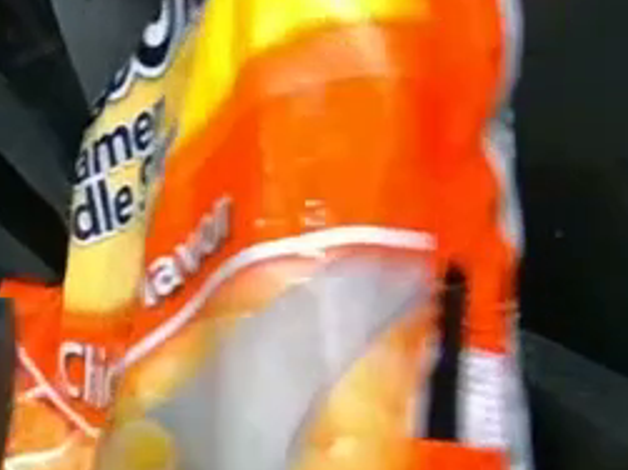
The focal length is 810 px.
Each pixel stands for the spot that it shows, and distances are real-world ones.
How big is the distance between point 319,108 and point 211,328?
0.085 feet

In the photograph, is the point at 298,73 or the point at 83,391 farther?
the point at 83,391

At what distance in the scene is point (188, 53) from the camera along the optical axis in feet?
0.345

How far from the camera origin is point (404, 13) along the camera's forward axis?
0.084 m

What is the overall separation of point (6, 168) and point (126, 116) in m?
0.043

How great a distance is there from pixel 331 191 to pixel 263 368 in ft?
0.062

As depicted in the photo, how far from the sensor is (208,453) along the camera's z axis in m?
0.086

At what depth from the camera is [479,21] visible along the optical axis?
86mm

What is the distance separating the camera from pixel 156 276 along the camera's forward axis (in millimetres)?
100

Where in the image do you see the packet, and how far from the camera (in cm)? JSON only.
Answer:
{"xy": [291, 281], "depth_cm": 8.3}

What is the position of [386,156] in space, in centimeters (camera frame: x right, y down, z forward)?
(0.7, -0.8, 8.2)

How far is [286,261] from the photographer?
0.275 ft

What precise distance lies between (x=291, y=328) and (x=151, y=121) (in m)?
0.051

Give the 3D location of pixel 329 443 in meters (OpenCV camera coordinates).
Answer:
(0.001, 0.020, 0.079)

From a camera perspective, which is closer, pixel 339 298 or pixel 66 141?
pixel 339 298

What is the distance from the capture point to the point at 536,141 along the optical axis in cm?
14.5

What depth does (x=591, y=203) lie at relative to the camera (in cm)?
13.8

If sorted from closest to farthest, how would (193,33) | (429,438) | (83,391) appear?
(429,438), (193,33), (83,391)
